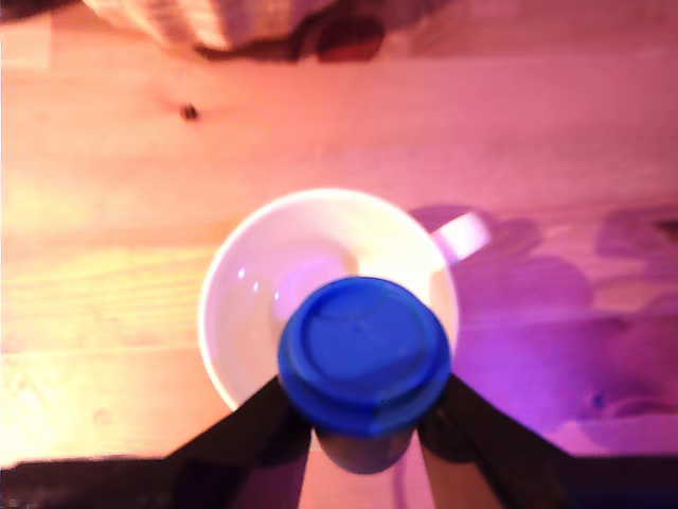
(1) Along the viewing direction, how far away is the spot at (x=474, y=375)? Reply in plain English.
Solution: From where the picture was taken, the spot at (x=474, y=375) is about 22.8cm away.
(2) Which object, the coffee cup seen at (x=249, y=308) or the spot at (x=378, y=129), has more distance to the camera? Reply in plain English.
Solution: Given the coffee cup seen at (x=249, y=308) and the spot at (x=378, y=129), the farther one from the lens is the spot at (x=378, y=129).
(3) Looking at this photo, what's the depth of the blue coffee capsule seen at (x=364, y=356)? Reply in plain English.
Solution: The camera is separated from the blue coffee capsule seen at (x=364, y=356) by 8.4cm.
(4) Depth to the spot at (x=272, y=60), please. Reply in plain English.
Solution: Seen from the camera, the spot at (x=272, y=60) lies at a depth of 25.3cm.
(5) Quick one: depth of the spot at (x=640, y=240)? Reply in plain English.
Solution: The spot at (x=640, y=240) has a depth from the camera of 24.1cm.
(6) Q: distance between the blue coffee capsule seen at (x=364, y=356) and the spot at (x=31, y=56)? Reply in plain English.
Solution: Taking depth into account, the blue coffee capsule seen at (x=364, y=356) and the spot at (x=31, y=56) are 26.3cm apart.
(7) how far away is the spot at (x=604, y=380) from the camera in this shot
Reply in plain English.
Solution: The photo places the spot at (x=604, y=380) at a depth of 22.9cm.
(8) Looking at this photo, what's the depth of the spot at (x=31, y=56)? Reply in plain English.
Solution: The distance between the lens and the spot at (x=31, y=56) is 25.1cm.
